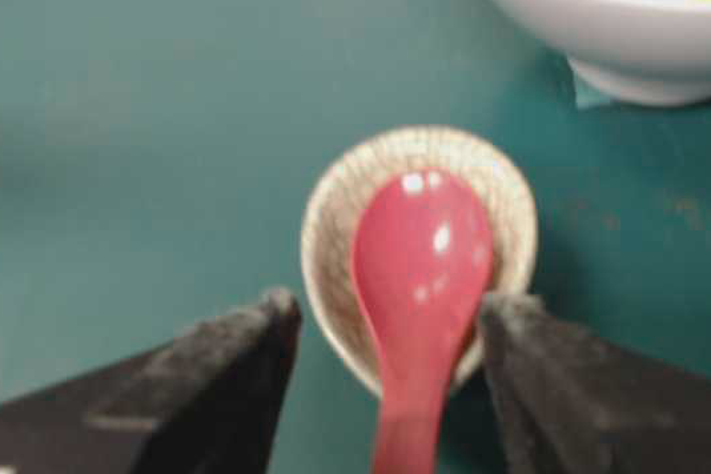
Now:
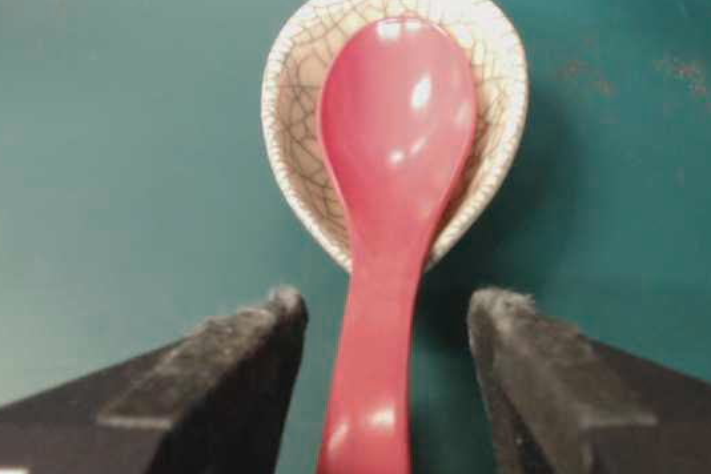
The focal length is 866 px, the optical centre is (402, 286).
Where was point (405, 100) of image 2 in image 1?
[428, 243]
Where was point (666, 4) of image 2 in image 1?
[662, 147]
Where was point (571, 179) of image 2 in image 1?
[581, 307]
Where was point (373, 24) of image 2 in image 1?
[399, 177]
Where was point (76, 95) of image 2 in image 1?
[139, 243]
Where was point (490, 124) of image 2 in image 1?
[504, 262]
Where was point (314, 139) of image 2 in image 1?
[348, 278]
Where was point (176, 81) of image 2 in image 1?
[226, 229]
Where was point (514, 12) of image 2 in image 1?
[524, 161]
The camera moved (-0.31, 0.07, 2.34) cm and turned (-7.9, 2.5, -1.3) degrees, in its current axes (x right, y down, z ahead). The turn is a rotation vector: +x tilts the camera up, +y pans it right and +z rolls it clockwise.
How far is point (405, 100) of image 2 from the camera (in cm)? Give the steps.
Match in image 1: (428, 243)
Lens distortion: small
Corrected for the turn = (428, 243) rotated by (7.9, -2.5, 1.3) degrees = (393, 122)
Shift in y = 122 - 100 = 22 px
Pixels from centre = 122 - 286 = -164 px
Depth = (focal length * move down - pixels from centre * move ahead) / shift = (866 * 0.07 - (-164) * 2.34) / 22 = (60.62 - (-383.76)) / 22 = 444.38 / 22 = 20.2 cm
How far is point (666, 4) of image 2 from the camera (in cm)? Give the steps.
Match in image 1: (662, 147)
Lens distortion: small
Corrected for the turn = (662, 147) rotated by (7.9, -2.5, 1.3) degrees = (633, 29)
Shift in x = 633 - 666 = -33 px
Pixels from centre = 633 - 402 = 231 px
Depth = (focal length * move right - pixels from centre * move ahead) / shift = (866 * (-0.31) - 231 * 2.34) / (-33) = (-268.46 - 540.54) / (-33) = -809 / (-33) = 24.5 cm
